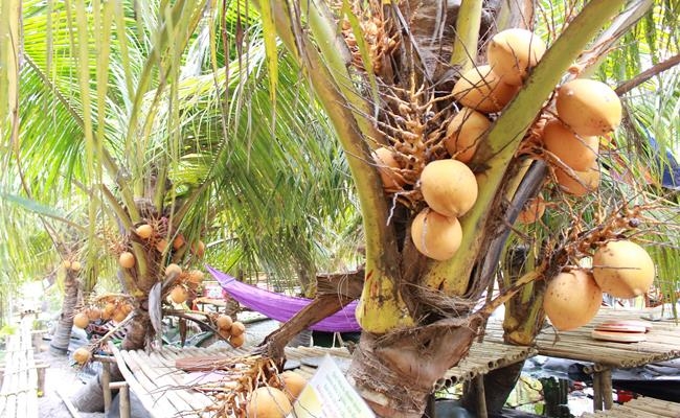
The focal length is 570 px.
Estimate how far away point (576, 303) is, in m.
1.01
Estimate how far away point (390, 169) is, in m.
1.07
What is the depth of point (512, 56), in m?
0.94
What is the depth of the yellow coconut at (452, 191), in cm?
96.8
